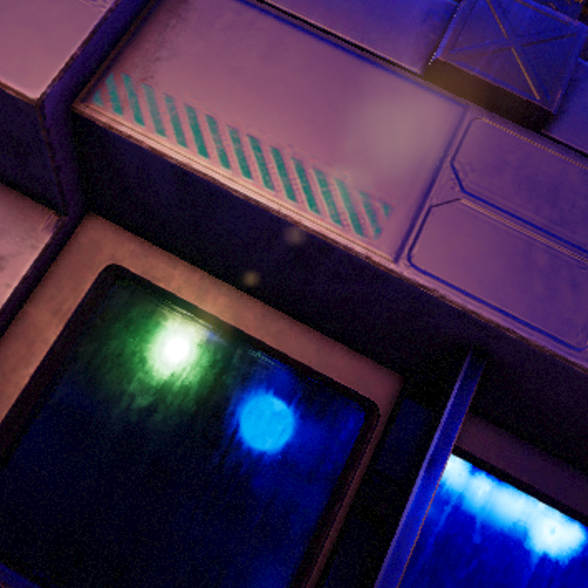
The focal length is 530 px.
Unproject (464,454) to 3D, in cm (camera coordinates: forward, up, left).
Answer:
(210, -60, -64)

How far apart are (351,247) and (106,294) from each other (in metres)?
1.13

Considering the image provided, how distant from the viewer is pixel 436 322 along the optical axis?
1.68 meters

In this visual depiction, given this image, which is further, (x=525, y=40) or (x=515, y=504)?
(x=515, y=504)

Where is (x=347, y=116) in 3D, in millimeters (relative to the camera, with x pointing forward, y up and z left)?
(1681, 576, -168)

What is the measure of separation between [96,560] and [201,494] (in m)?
0.43

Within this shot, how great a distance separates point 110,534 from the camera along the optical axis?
6.53 ft

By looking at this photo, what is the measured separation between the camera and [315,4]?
5.74ft

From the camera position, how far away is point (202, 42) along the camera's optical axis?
1690 mm

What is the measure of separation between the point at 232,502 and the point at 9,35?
5.77ft

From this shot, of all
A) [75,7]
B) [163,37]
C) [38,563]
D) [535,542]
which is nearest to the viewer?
[75,7]

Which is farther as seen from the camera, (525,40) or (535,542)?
(535,542)

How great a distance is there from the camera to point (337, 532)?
75.1 inches

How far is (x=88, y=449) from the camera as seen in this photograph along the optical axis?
6.70 ft

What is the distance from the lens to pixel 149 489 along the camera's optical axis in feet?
6.68

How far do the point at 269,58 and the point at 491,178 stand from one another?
81cm

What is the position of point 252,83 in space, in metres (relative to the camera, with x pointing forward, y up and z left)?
(1.67, 0.69, 0.14)

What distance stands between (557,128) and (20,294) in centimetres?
194

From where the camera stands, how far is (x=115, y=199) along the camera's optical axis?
1919 mm

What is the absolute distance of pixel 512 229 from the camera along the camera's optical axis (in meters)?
1.65

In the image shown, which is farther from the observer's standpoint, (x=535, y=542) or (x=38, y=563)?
(x=535, y=542)

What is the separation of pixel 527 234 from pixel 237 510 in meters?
1.42

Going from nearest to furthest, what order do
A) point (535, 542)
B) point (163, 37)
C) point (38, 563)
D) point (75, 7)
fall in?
point (75, 7) < point (163, 37) < point (38, 563) < point (535, 542)
